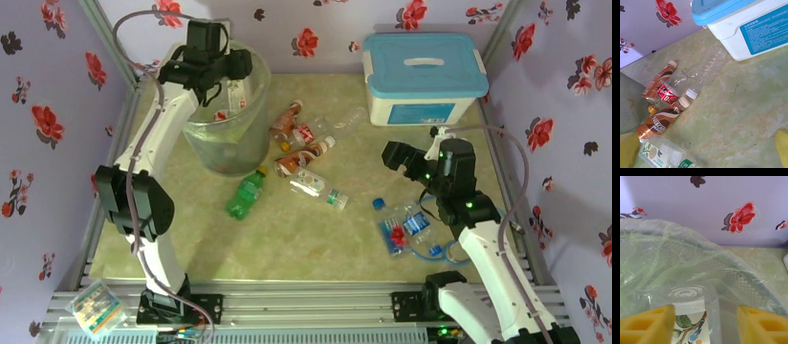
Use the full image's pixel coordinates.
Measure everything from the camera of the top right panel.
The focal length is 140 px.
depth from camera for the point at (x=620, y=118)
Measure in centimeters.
It's about 38.3cm away.
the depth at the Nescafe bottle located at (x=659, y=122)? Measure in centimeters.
Somewhere near 35.5cm.
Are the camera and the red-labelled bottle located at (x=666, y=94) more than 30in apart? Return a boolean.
False
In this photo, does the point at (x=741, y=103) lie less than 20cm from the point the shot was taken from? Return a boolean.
False
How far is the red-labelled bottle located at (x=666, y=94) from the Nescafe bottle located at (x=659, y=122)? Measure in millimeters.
~80mm
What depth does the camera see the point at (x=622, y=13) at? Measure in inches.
Roughly 20.4in.
